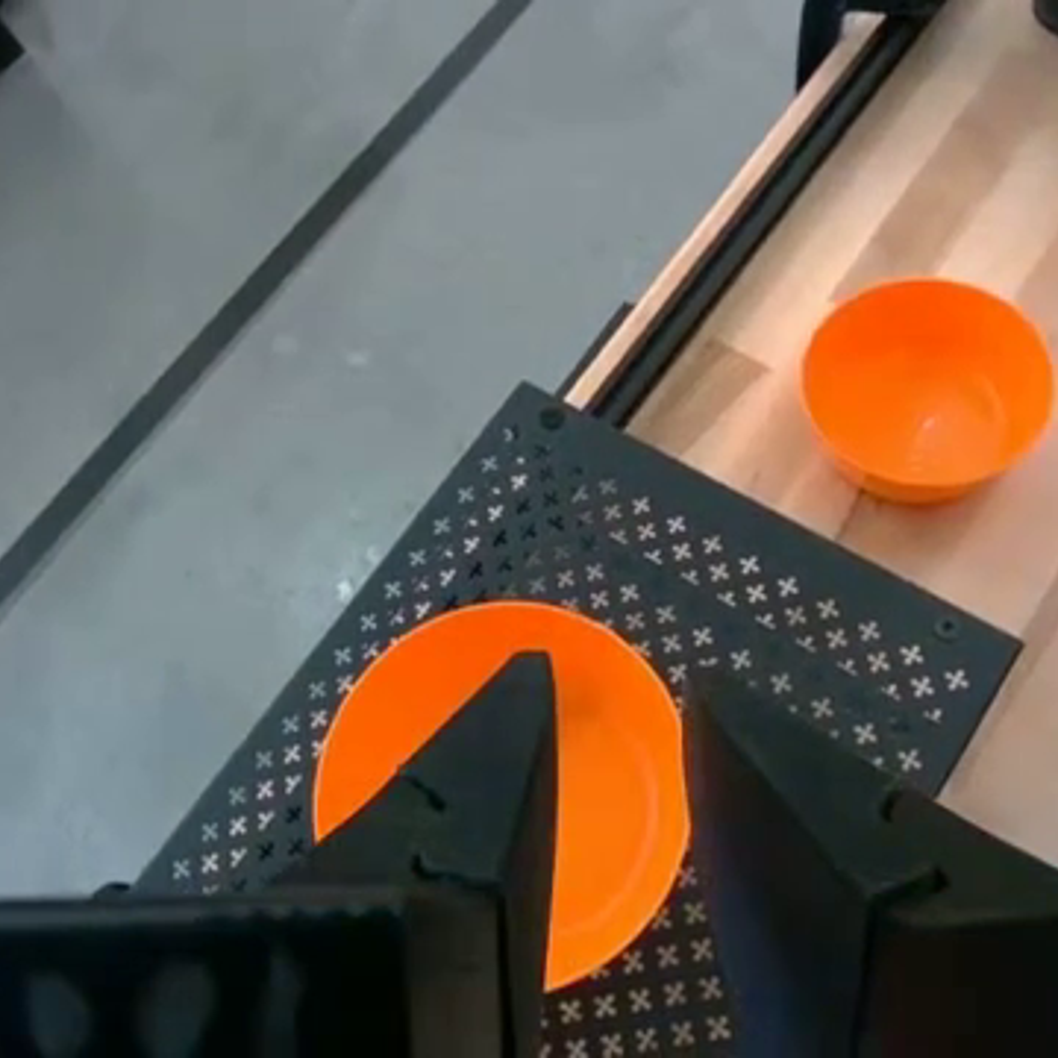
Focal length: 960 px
Input: From this photo, how wide is the orange mini bowl at pixel (930, 386)? Round it.
Output: ~11 cm
Input: Find the distance between the orange mini bowl at pixel (930, 386) and the camera. Round it.
Output: ~51 cm
